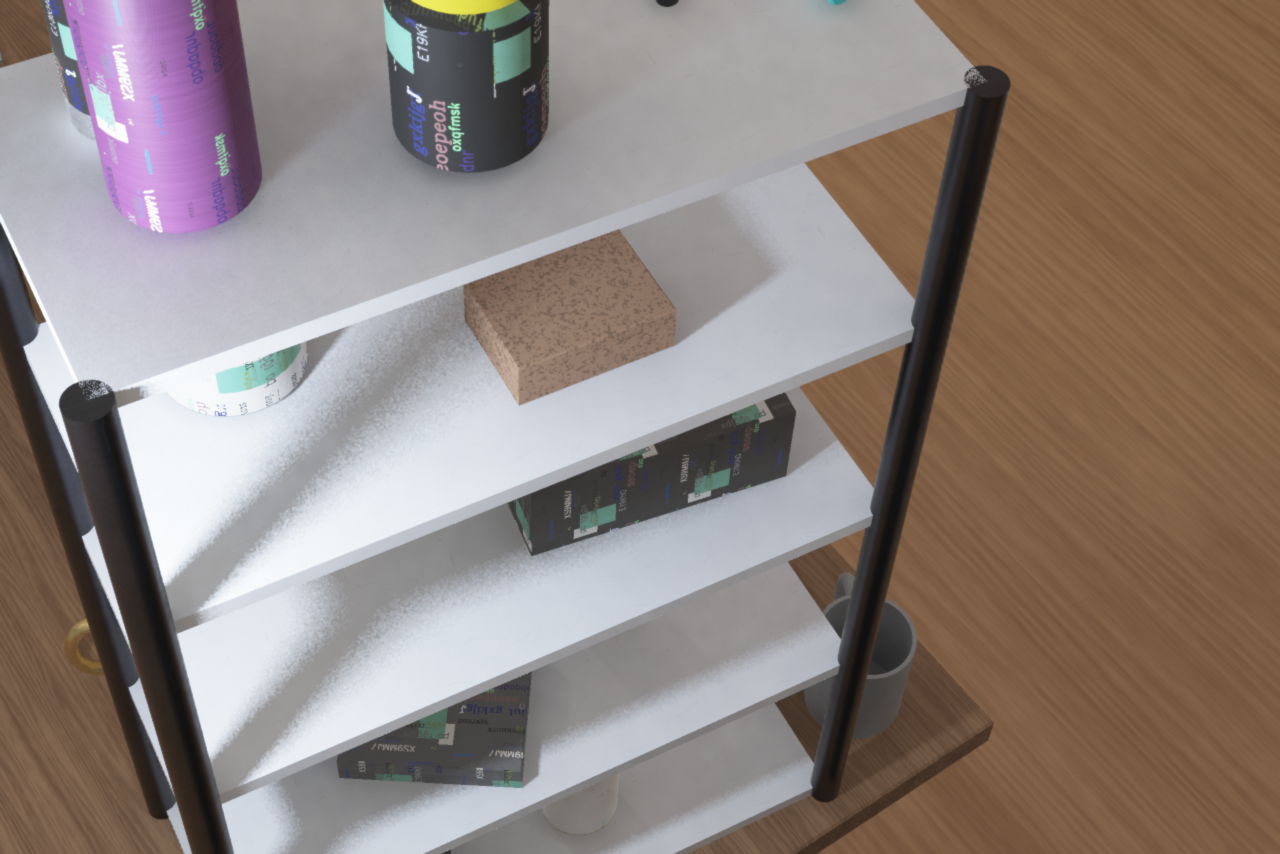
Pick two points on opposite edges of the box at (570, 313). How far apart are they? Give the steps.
Physical span: about 9.2 cm
Edges: (483, 348), (655, 281)
Apparent span = sqrt((655 - 483)^2 + (348 - 281)^2) = 185 px
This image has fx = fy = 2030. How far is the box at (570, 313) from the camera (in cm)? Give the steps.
Depth = focal length * physical span / apparent span = 2030 * 9.2 / 185 = 101.0 cm
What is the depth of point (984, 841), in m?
2.326
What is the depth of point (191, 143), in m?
0.795
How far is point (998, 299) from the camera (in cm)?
284.4
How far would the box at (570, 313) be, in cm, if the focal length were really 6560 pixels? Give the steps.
Depth = focal length * physical span / apparent span = 6560 * 9.2 / 185 = 326.2 cm
